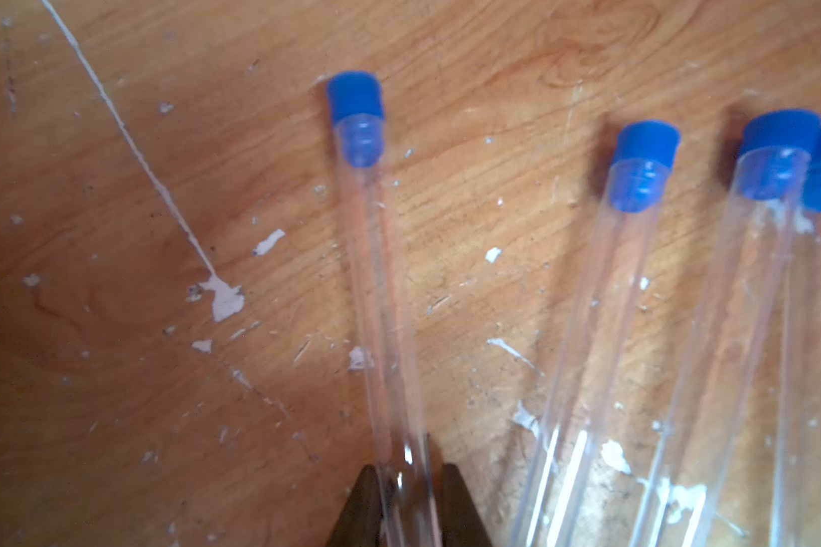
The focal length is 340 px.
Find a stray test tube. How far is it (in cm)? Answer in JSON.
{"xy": [721, 354], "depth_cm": 10.1}
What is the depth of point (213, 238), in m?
0.101
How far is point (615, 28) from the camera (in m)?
0.109
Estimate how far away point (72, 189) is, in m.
0.101
